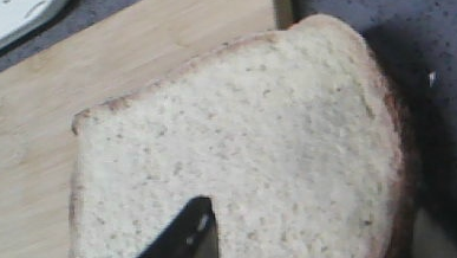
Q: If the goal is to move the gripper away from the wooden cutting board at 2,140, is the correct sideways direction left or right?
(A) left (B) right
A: B
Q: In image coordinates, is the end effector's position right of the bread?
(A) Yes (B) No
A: A
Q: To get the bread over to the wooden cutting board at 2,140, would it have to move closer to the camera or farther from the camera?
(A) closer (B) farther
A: B
